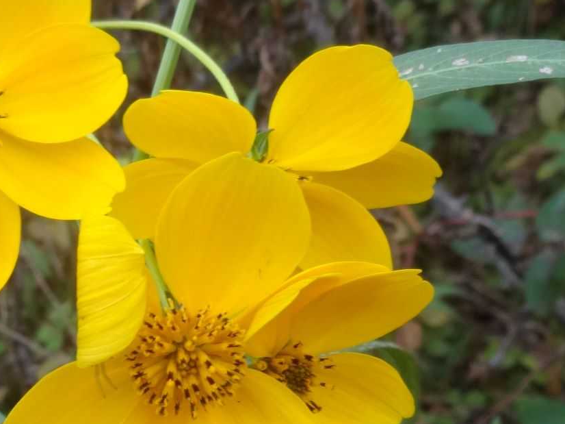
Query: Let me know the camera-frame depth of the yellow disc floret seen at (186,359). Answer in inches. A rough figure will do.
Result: Relative to the camera, the yellow disc floret seen at (186,359) sits at a depth of 6 in.
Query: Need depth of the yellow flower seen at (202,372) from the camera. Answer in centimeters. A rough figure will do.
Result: The depth of the yellow flower seen at (202,372) is 15 cm.
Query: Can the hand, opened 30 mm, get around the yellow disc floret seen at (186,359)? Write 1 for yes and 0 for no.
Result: 1
